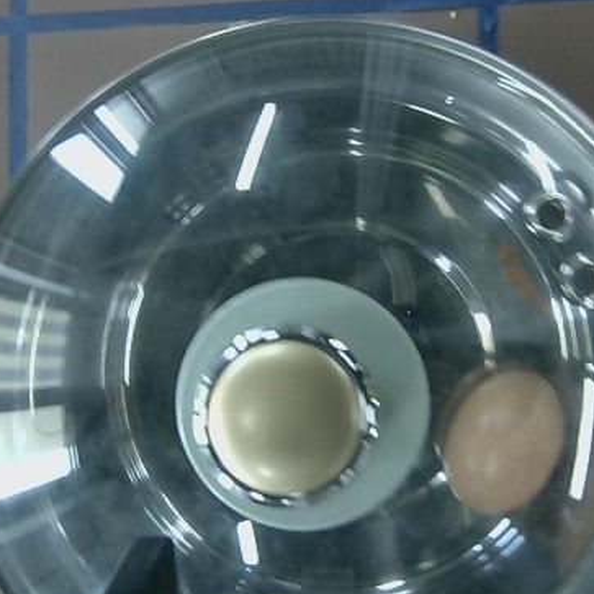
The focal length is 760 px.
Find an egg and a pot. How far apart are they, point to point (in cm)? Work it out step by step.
Egg: at (506, 434), depth ≈ 29.2 cm
Pot: at (328, 308), depth ≈ 21.2 cm
Gap in the image plane ≈ 8.5 cm
Depth gap = 29.2 - 21.2 = 8.0 cm
Straight-line distance = √(gap in the image plane² + depth gap²) = √(8.5² + 8.0²) = 11.7 cm
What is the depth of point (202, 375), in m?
0.199
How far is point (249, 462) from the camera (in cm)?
18.7
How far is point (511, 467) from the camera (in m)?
0.290
